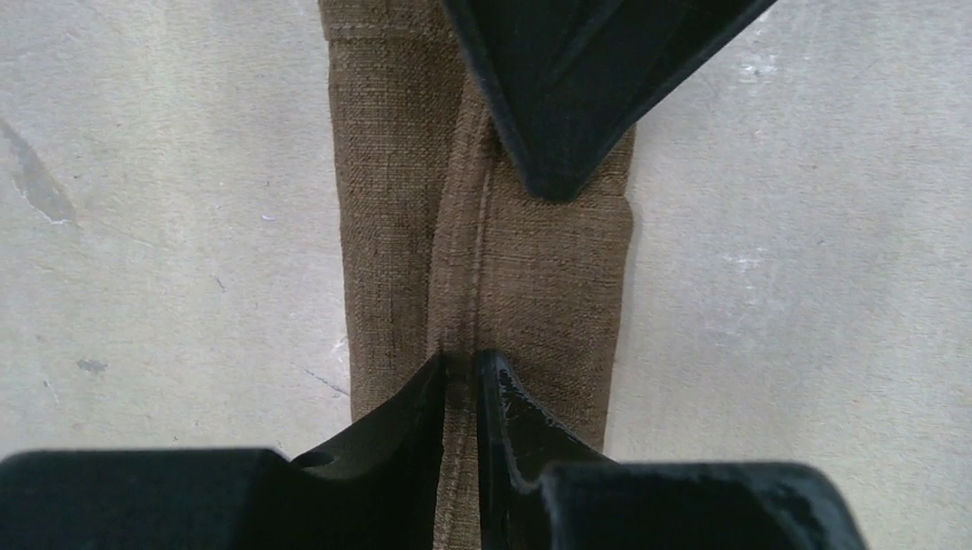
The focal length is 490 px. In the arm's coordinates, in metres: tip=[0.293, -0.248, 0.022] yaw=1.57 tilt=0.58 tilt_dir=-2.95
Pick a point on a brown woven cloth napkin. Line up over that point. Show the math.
Brown woven cloth napkin: pixel (484, 268)
Where the gripper would land: (473, 348)
Gap right in the picture ≈ 0.005 m
Gap up in the picture ≈ 0.029 m
Picture right, in the arm's axes = (cos(yaw), sin(yaw)) = (cos(1.57), sin(1.57)) = (0.001, 1.000)
Picture up, in the arm's axes = (-sin(yaw), cos(yaw)) = (-1.000, 0.001)
Move = gap right × picture right + gap up × picture up = 0.005 × (0.001, 1.000) + 0.029 × (-1.000, 0.001) = (-0.029, 0.005) m
New position = tip + move = (0.293, -0.248) + (-0.029, 0.005) = (0.264, -0.243) m
Distance to move = √((-0.029)² + 0.005²) = 0.029 m
Lined up to begin with (within 0.02 m)? 0.029 ≥ 0.02, so no
